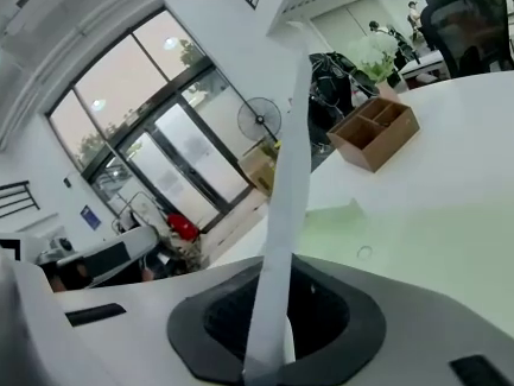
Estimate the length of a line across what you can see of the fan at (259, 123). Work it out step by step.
Physical size: about 74.2 cm
Endpoints: (259, 97), (259, 139)
Size in pixels = 139 - 97 = 42 px
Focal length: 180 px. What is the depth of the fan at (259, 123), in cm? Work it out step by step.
Distance = focal length * physical size / size in pixels = 180 * 74.2 / 42 = 318.0 cm
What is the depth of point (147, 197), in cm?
277.1
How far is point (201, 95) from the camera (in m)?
3.166
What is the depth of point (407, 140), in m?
0.413
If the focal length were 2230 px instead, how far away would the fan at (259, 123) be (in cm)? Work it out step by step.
Distance = focal length * physical size / size in pixels = 2230 * 74.2 / 42 = 3939.7 cm
